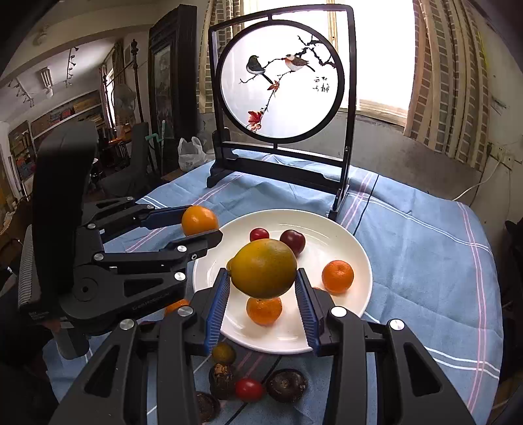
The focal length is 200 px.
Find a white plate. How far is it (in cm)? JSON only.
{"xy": [327, 242], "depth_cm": 33.0}
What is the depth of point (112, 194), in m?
1.526
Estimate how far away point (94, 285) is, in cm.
8.0
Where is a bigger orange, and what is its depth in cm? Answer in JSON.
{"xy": [198, 219], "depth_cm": 17.2}
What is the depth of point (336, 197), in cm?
38.5
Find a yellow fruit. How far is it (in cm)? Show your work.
Position in the image: (264, 266)
Edges: (231, 276), (296, 262)
Apparent size = √((296 - 231)² + (276 - 262)²) = 66 px
Actual size ≈ 3.8 cm
Depth = focal length × actual size / apparent size = 200 × 3.8 / 66 = 11.5 cm
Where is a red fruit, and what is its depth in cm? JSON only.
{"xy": [249, 390], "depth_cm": 15.1}
